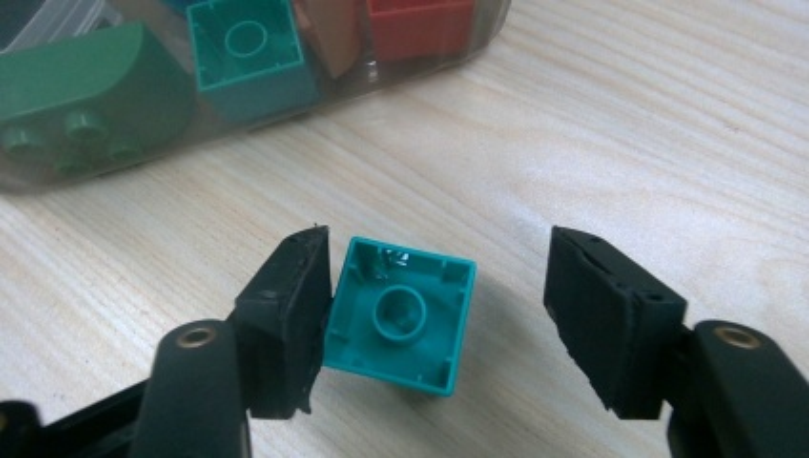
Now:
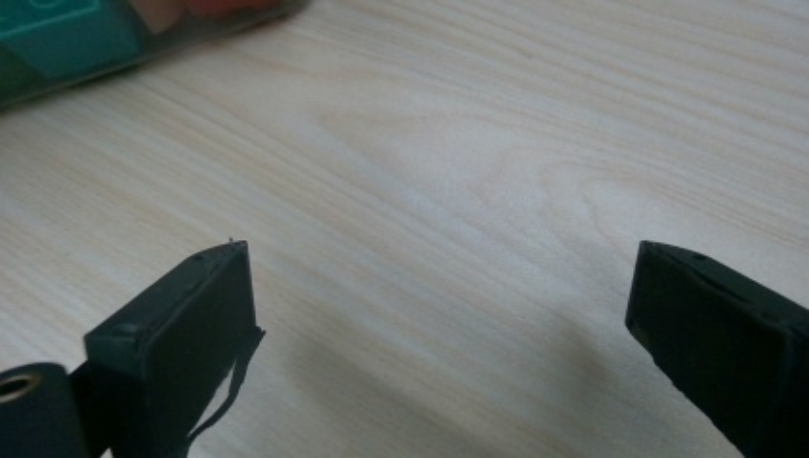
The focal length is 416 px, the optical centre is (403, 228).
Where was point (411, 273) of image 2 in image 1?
hidden
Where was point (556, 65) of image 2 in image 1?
[766, 142]
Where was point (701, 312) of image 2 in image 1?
on the gripper
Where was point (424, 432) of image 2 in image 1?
out of view
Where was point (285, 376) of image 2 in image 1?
out of view
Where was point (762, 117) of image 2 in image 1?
out of view
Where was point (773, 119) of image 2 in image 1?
out of view
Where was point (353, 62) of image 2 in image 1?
[541, 121]
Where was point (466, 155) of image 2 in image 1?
[674, 242]
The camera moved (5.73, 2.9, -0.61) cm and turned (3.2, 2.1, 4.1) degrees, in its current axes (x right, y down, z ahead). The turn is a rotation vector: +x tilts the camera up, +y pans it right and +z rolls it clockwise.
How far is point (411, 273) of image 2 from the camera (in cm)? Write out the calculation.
In image 1: hidden, so can't triangulate
Depth by eye ≈ 11.8 cm
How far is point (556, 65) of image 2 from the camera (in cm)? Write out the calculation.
In image 1: (766, 142)
Lens distortion: small
Without the rotation = (766, 142) rotated by (-3.2, -2.1, -4.1) degrees = (730, 144)
Parallax in x = 730 - 556 = 174 px
Pixels from centre = 730 - 403 = 327 px
Depth = (focal length · move right - pixels from centre · move ahead) / parallax = (416 · 5.73 - 327 · (-0.61)) / 174 = (2383.68 - (-199.47)) / 174 = 2583.15 / 174 = 14.8 cm
